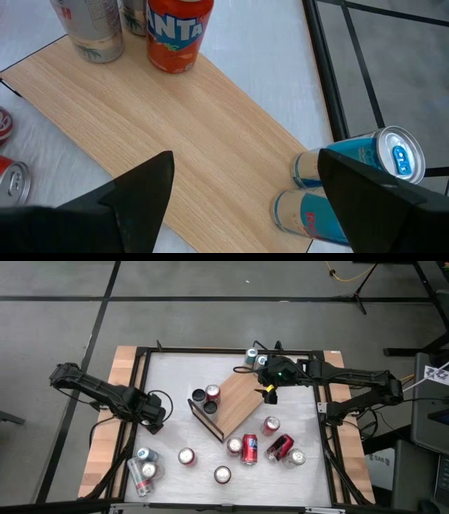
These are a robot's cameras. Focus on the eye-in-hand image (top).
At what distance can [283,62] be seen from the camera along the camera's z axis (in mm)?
428

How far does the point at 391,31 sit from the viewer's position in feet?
6.636

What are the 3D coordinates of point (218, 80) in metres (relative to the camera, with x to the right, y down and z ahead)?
(-0.009, -0.064, 0.327)

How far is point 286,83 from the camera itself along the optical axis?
0.415 meters

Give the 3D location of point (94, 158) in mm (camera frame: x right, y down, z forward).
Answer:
(-146, 36, 254)

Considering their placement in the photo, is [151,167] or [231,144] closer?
[151,167]

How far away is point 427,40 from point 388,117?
1133mm

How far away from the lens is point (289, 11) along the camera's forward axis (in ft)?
1.560

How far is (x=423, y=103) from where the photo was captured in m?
1.865

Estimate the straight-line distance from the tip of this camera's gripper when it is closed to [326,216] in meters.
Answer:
0.134

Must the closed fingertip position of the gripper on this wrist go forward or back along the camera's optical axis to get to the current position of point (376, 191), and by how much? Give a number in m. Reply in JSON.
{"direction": "back", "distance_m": 0.040}

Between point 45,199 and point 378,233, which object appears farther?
point 45,199

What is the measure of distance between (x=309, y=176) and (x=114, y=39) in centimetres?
28.2

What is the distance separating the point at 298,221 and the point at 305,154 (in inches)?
3.70

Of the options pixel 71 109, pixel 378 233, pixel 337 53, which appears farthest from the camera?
pixel 337 53

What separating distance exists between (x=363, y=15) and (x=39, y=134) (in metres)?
2.426

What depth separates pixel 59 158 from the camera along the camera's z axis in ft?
0.920

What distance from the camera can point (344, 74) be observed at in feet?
5.520

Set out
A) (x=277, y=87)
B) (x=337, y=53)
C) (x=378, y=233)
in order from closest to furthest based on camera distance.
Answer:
(x=378, y=233) < (x=277, y=87) < (x=337, y=53)

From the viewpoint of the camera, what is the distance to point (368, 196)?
74 millimetres

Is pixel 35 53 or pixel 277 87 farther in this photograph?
pixel 277 87

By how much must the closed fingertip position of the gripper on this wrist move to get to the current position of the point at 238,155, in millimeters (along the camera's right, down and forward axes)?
(8, 21, 195)

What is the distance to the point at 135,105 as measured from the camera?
11.16 inches

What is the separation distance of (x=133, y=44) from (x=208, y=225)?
25.0cm

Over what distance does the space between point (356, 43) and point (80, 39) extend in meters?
2.077

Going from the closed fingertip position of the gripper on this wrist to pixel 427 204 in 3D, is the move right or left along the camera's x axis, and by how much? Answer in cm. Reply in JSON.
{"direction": "right", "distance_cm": 4.2}

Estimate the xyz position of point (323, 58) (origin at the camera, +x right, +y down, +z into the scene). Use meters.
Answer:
(0.193, -0.133, 0.444)
